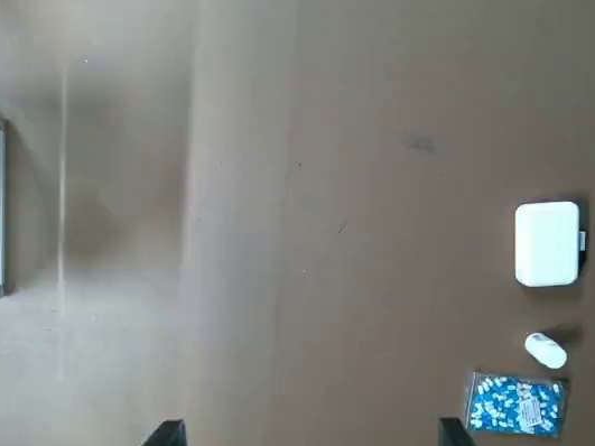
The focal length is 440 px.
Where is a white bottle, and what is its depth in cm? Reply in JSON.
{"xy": [544, 347], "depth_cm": 57.2}
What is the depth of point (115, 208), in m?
0.577
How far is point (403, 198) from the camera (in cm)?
57.6
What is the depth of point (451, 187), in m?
0.573
